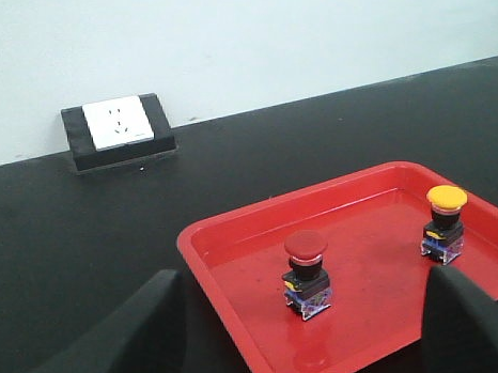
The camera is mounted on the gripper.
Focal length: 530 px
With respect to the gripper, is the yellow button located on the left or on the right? right
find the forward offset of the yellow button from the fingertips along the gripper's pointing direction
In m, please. about 0.375 m
